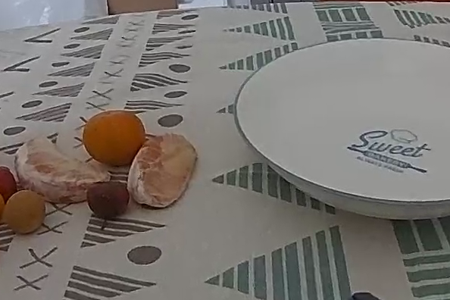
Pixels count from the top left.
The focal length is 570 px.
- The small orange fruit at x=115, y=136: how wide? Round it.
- Around 4 centimetres.
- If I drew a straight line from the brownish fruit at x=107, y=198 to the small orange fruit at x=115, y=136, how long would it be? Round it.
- Around 5 centimetres.
